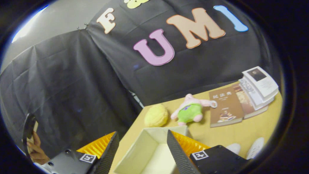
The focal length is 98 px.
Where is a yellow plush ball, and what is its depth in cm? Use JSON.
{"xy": [155, 115], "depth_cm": 56.2}
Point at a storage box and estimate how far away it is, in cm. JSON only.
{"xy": [152, 160], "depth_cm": 35.3}
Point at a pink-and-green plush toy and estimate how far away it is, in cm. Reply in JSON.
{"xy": [190, 111], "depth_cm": 42.3}
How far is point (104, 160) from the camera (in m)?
0.068
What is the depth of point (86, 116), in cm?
68.7
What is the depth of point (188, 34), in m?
0.511
